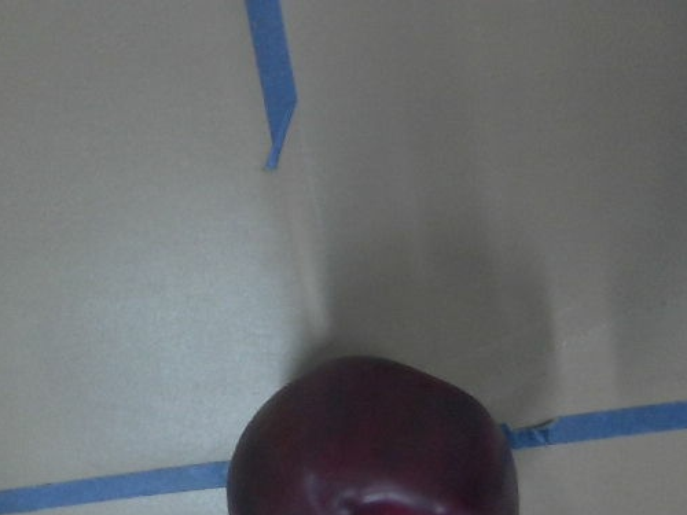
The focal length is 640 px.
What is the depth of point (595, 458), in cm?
21.0
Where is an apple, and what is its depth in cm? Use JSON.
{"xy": [373, 484], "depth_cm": 14.6}
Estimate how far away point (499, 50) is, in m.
0.180
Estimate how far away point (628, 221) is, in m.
0.189
